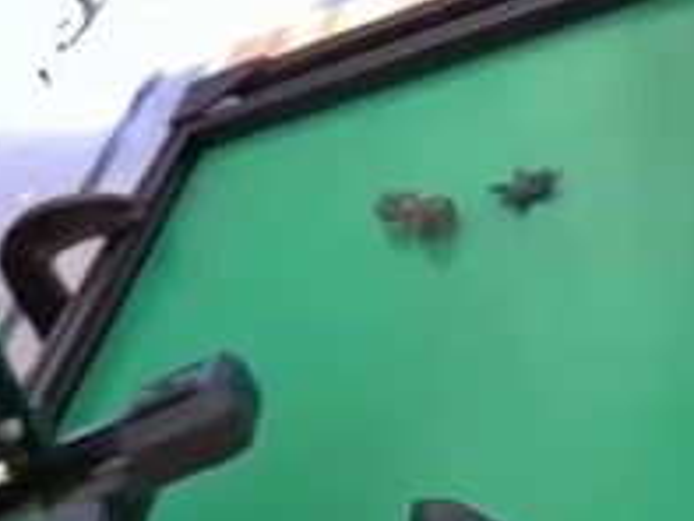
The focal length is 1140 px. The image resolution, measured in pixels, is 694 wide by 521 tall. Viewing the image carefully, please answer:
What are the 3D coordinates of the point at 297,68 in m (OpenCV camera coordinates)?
(-0.037, -0.127, 0.779)

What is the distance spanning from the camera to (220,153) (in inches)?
29.55

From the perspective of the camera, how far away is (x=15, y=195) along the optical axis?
3.209 meters

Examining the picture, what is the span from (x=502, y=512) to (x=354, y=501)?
0.191 ft

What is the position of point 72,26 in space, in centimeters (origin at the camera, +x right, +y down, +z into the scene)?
(-95.6, -80.7, 390.3)

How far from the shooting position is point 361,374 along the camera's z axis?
0.480 meters

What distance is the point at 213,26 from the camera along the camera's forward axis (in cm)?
336.0

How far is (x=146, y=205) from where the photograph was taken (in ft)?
2.226

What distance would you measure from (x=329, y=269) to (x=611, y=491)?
8.80 inches

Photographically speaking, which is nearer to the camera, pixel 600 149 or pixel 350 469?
pixel 350 469

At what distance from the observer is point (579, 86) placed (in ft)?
2.032

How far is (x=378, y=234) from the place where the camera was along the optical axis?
0.577 m

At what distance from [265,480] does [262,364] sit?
3.33 inches

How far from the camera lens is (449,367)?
0.462 meters

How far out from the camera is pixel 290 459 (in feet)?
1.488

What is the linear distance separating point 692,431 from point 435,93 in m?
0.344

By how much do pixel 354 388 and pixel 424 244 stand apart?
0.101 metres

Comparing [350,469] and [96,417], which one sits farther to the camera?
[96,417]

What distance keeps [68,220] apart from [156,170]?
7.8cm

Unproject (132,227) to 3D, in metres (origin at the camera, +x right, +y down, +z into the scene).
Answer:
(-0.128, -0.020, 0.665)
